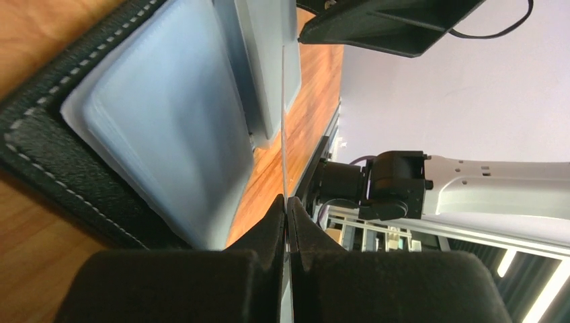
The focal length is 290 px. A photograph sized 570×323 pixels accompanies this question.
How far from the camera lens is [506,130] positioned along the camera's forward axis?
0.606 m

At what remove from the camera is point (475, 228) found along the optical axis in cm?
70.4

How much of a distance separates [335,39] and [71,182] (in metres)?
0.144

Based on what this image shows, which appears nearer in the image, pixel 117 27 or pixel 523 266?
pixel 117 27

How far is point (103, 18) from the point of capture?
68mm

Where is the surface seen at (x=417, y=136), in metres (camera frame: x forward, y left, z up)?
(0.668, -0.295, 0.065)

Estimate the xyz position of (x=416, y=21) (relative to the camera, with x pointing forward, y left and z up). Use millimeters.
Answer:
(158, -69, 78)

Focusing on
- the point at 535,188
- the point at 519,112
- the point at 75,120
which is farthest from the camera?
the point at 519,112

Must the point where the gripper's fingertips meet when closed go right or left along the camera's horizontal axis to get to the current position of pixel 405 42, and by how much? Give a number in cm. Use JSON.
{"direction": "right", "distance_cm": 7.2}

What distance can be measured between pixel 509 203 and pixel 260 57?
349mm

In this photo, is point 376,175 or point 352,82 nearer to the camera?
point 376,175

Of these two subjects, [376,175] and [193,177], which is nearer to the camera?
[193,177]

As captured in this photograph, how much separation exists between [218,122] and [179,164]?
0.029m

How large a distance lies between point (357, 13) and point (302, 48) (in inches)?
4.57

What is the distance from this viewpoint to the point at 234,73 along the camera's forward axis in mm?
122

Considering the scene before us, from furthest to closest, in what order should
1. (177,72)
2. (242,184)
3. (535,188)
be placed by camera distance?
1. (535,188)
2. (242,184)
3. (177,72)

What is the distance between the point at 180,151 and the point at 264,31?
2.70 inches

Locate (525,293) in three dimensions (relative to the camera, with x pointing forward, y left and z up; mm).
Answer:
(2868, -2360, -1285)

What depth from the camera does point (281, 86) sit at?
0.517ft

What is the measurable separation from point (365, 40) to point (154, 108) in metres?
0.137

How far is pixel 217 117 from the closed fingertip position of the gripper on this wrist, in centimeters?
6.0

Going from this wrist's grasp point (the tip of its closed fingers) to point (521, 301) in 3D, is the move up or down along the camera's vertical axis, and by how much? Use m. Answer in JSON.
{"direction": "down", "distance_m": 1.378}

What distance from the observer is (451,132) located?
0.642 m

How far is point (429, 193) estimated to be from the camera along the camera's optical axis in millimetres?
346

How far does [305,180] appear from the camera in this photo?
359 millimetres

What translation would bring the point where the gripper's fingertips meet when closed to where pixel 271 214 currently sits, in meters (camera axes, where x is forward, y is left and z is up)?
(-0.034, 0.007, -0.001)

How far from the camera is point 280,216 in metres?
0.113
